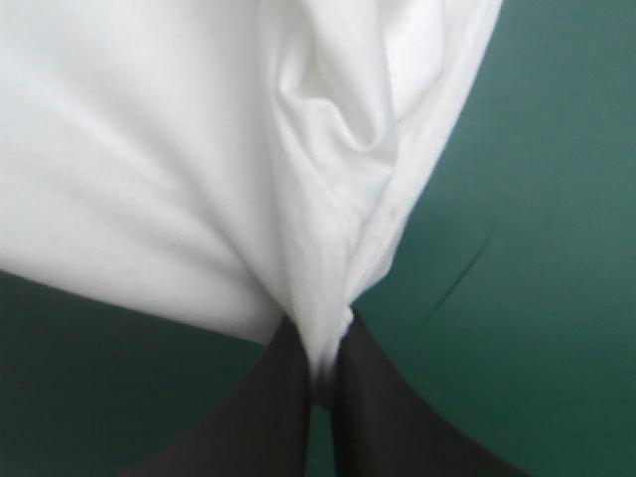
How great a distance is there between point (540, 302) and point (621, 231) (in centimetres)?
3.8

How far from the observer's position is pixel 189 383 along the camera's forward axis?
181mm

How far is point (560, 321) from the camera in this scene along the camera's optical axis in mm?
179

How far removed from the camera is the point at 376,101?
12.3cm

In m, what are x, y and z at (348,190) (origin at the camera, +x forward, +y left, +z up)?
(0.126, -0.008, 0.006)

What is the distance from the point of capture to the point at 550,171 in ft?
0.559

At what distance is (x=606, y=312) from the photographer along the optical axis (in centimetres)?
18.1

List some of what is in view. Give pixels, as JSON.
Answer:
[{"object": "cloth", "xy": [180, 149]}]

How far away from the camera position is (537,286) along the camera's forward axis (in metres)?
0.177

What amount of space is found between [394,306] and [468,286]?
0.094 feet

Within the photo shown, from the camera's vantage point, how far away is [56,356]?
177mm

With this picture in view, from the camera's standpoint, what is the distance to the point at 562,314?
17.9 cm

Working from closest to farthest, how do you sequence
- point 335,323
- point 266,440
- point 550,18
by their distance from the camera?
1. point 266,440
2. point 335,323
3. point 550,18

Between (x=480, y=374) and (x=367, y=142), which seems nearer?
(x=367, y=142)

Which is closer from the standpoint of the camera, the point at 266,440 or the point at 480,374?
the point at 266,440

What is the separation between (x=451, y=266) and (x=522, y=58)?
0.243ft

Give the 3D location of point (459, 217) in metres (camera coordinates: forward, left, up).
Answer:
(0.173, -0.050, -0.001)

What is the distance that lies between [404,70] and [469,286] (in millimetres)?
87
